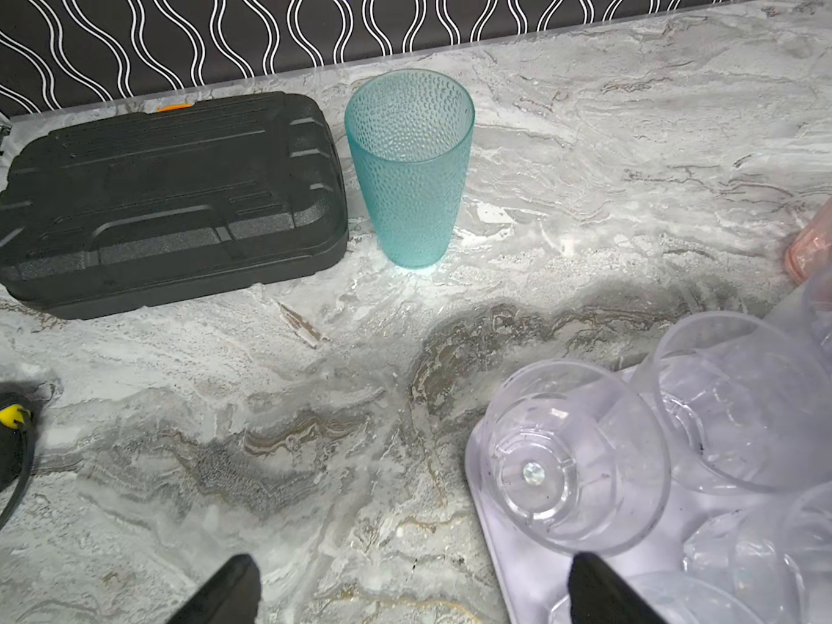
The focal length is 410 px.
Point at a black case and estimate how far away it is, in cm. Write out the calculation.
Pixel: (162, 207)
Opposite edges: (143, 113), (179, 299)
Size in the image = sqrt((179 - 143)^2 + (299 - 113)^2) = 189 px
Real size: about 14.6 cm
Distance = focal length * real size / size in the image = 410 * 14.6 / 189 = 31.7 cm
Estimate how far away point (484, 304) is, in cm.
32.4
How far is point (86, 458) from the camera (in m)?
0.285
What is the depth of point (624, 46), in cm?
44.7
